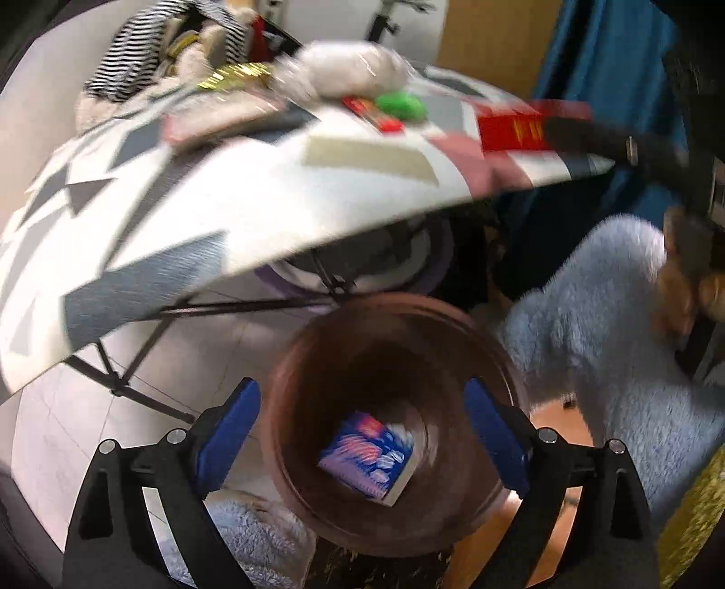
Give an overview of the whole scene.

A gripper with blue pads points down at a brown round container holding a small blue and white package. Beside it is a table or board with a geometric-patterned cover and assorted items on top. Pale floor tiles, fuzzy grey-blue fabric and a blue curtain are also visible.

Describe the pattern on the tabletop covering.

Geometric shapes, mostly grey, on white

Compared to the spot at pixel 564,323, how much farther from the lens is the spot at pixel 221,394?

~294 millimeters

What's the camera depth reading for the spot at pixel 559,379?

~251 millimeters

Kindly provide the distance between the spot at pixel 564,323 and the blue carton near 369,458.

~305 millimeters

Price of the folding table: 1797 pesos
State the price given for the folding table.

The folding table is priced at 1797 pesos.

How far from the camera would you say the blue carton near 369,458 is?

~350 millimeters

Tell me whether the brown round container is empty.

No, it isn't empty.

